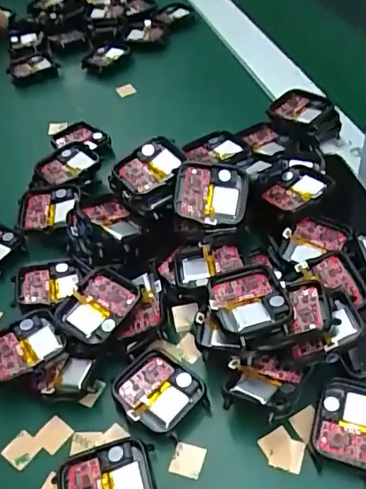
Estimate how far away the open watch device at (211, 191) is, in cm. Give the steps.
Opposite edges: (174, 195), (248, 195)
Physical size ≈ 4.4 cm
Size in the image = 248 - 174 = 74 px
Focal length ≈ 510 px
Distance = focal length × physical size / size in the image = 510 × 4.4 / 74 = 30.3 cm
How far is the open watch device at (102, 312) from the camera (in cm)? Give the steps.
Opposite edges: (123, 276), (71, 336)
Physical size ≈ 4.4 cm
Size in the image = √((123 - 71)² + (336 - 276)²) = 79 px
Distance = focal length × physical size / size in the image = 510 × 4.4 / 79 = 28.4 cm
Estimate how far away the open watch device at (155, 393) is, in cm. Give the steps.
Opposite edges: (149, 350), (211, 411)
Physical size ≈ 4.6 cm
Size in the image = √((211 - 149)² + (411 - 350)²) = 87 px
Distance = focal length × physical size / size in the image = 510 × 4.6 / 87 = 27.0 cm
